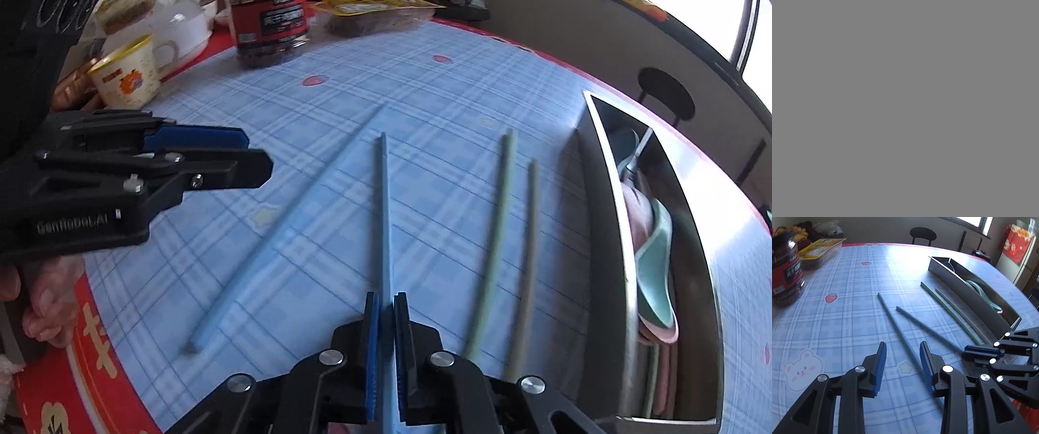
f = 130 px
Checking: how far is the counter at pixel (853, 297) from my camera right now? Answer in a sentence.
The counter at pixel (853, 297) is at a depth of 21 centimetres.
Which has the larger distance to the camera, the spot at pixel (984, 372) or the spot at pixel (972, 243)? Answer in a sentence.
Of the spot at pixel (984, 372) and the spot at pixel (972, 243), the one sitting further away is the spot at pixel (972, 243).
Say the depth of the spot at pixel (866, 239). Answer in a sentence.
The spot at pixel (866, 239) lies at roughly 94 centimetres from the camera.
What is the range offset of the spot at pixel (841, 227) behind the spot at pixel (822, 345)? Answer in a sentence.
The distance from the camera to the spot at pixel (841, 227) exceeds that to the spot at pixel (822, 345) by 62 centimetres.
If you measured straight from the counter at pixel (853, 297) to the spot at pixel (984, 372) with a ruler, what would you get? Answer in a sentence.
The estimated distance from the spot at pixel (984, 372) to the counter at pixel (853, 297) is 25 centimetres.
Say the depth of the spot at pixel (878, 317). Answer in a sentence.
The z-distance from the camera to the spot at pixel (878, 317) is 19 centimetres.
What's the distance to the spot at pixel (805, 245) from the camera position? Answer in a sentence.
Looking through the camera, the spot at pixel (805, 245) is about 43 centimetres away.
